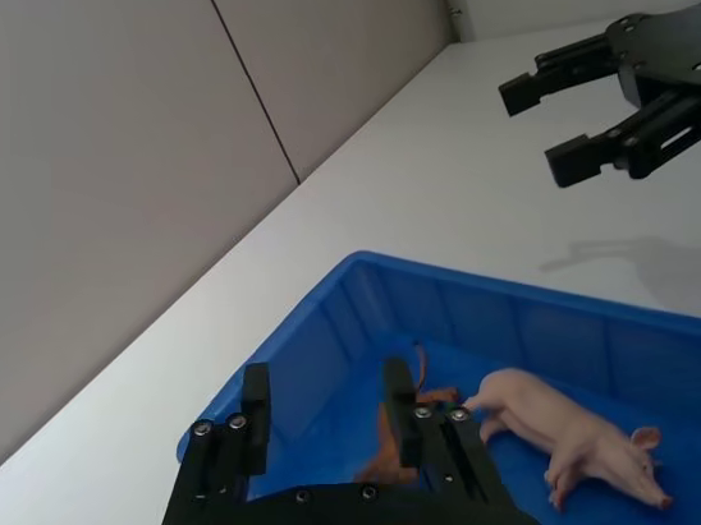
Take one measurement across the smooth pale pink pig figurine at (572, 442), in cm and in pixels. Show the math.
Physical span: about 4.4 cm
Edges: (550, 494), (586, 411)
Span in pixels = sqrt((586 - 550)^2 + (494 - 411)^2) = 90 px
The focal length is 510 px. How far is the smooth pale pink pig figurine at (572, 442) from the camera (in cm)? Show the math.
Distance from the camera = focal length * physical span / span in pixels = 510 * 4.4 / 90 = 24.9 cm
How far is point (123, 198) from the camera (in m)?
0.503
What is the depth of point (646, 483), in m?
0.219
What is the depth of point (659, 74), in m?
0.209
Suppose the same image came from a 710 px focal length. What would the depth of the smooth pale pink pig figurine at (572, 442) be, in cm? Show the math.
Distance from the camera = focal length * physical span / span in pixels = 710 * 4.4 / 90 = 34.7 cm
